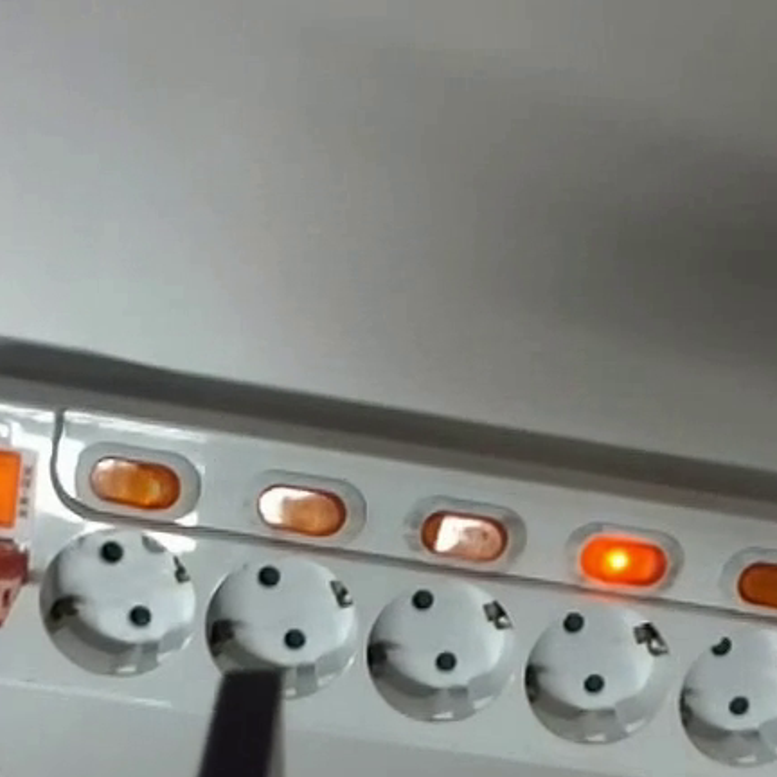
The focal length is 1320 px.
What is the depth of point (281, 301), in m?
0.353
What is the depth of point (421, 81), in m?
0.339
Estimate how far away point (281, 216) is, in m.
0.347
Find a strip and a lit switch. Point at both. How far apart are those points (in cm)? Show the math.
Strip: at (376, 562), depth ≈ 33.6 cm
Lit switch: at (621, 562), depth ≈ 34.1 cm
Gap in the image plane ≈ 6.3 cm
Depth gap = 34.1 − 33.6 = 0.5 cm
Distance = √(gap in the image plane² + depth gap²) = √(6.3² + 0.5²) = 6.3 cm
